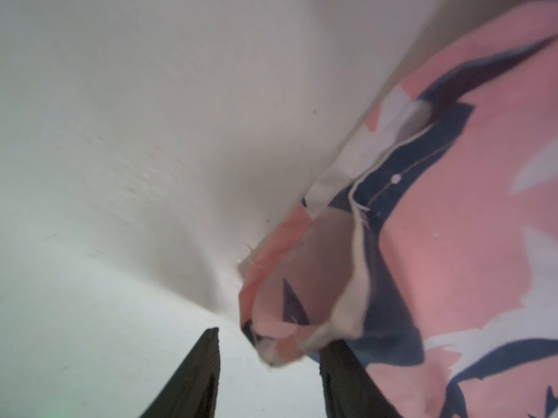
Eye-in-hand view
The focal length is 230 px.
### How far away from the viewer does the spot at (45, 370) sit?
104 mm

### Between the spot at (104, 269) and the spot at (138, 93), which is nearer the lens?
the spot at (138, 93)

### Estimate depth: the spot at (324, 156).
79 mm

